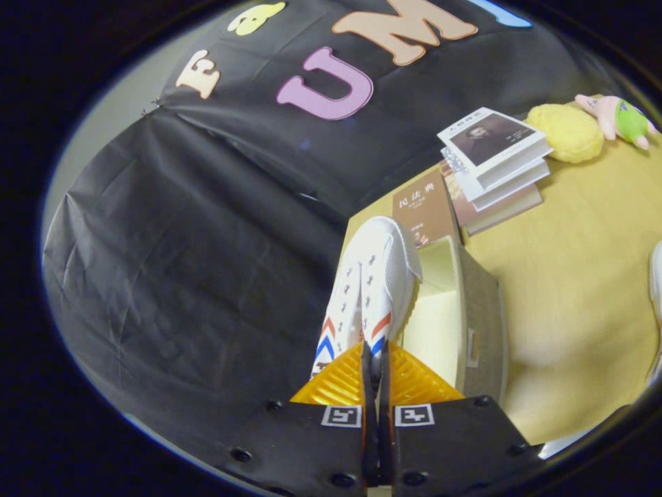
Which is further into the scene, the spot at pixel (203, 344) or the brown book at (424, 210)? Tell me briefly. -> The spot at pixel (203, 344), I'd say.
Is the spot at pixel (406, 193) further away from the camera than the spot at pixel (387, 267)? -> yes
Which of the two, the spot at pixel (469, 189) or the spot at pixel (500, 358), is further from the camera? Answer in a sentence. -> The spot at pixel (469, 189) is further.
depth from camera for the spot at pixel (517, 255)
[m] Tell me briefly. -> About 0.281 m.
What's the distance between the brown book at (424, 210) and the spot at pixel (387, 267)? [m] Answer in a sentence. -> I'd say 0.408 m.
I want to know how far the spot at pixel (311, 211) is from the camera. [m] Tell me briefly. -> Close to 1.021 m.
